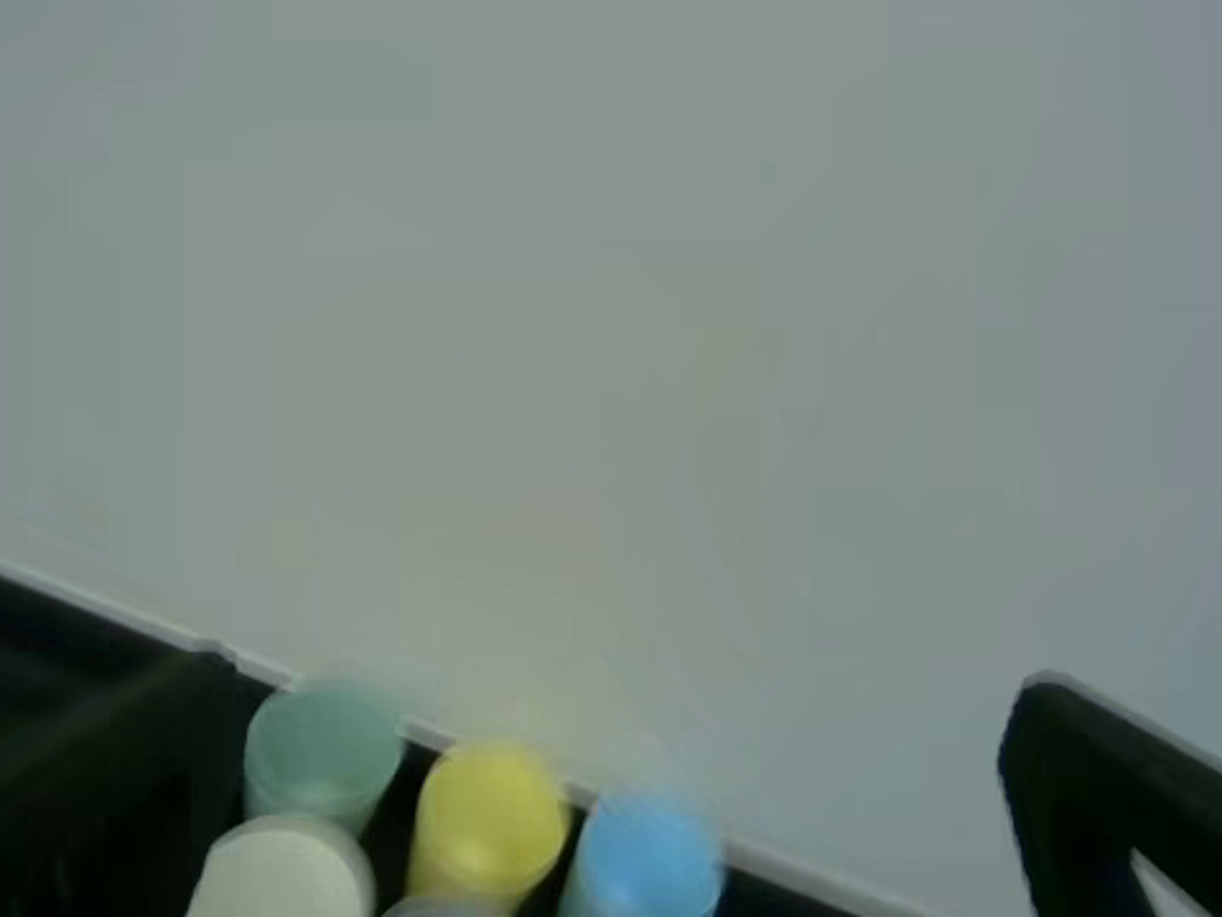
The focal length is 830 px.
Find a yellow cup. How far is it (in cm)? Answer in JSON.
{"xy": [490, 813], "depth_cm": 43.7}
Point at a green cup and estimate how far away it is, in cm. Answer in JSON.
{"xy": [327, 747], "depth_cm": 44.0}
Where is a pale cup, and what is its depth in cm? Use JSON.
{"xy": [306, 874], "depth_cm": 37.1}
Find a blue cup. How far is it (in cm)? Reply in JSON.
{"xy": [645, 854], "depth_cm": 44.2}
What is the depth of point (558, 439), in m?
0.386
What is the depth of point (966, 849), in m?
0.445
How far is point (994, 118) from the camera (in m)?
0.319
